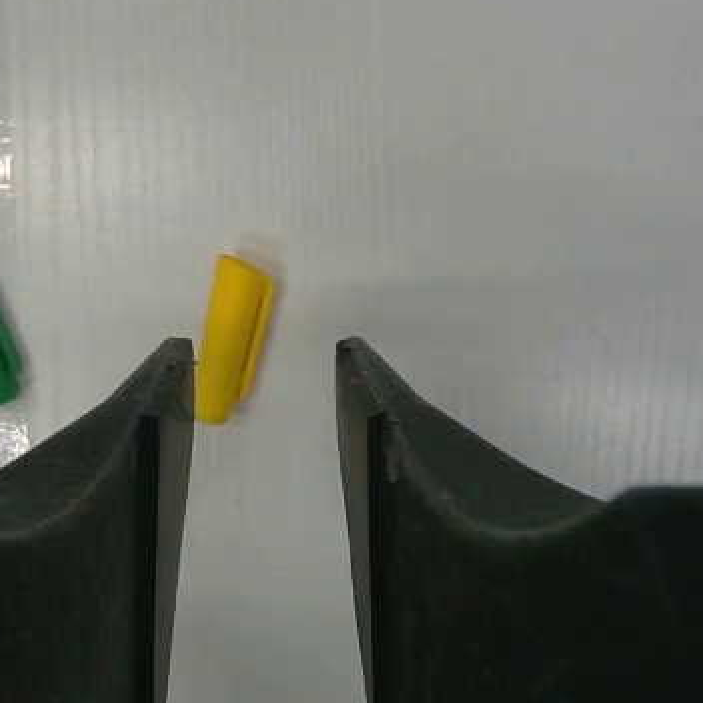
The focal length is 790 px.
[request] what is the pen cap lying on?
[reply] a plain pale grey surface
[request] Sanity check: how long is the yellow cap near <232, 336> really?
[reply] Approximately 4.1cm
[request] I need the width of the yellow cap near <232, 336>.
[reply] Approximately 1.5cm
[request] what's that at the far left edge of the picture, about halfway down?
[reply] part of a green object
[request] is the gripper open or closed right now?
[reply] the gripper is open.
